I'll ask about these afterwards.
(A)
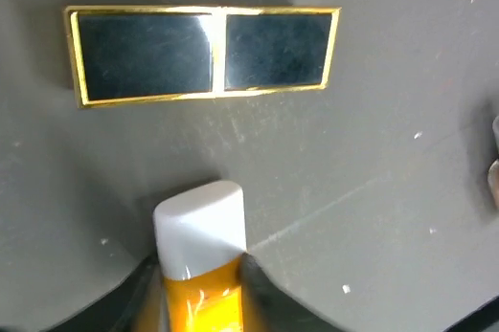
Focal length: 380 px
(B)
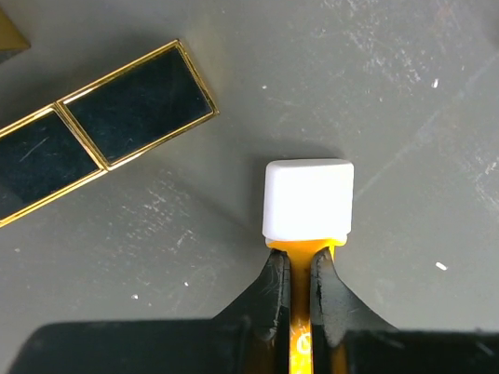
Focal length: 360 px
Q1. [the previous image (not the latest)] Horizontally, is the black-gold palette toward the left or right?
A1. left

